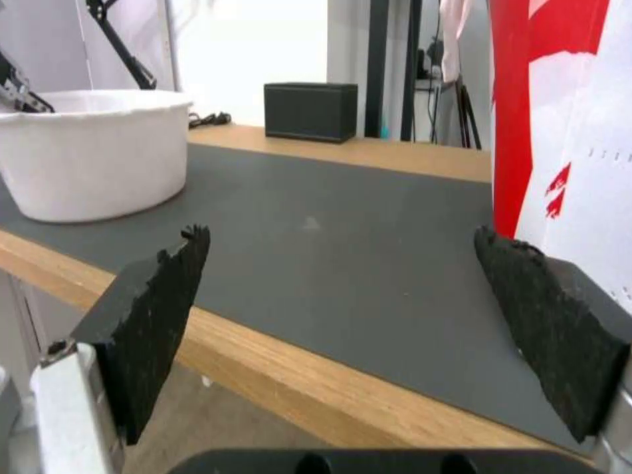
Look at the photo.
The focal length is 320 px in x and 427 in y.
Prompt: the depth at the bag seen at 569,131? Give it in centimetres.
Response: 17.8 centimetres

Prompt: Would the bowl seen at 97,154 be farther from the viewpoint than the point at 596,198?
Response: yep

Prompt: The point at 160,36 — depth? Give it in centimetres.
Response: 100.5 centimetres

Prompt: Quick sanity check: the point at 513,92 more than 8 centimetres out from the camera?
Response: yep

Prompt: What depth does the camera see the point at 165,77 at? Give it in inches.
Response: 40.9 inches

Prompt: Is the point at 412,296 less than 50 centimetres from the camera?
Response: yep

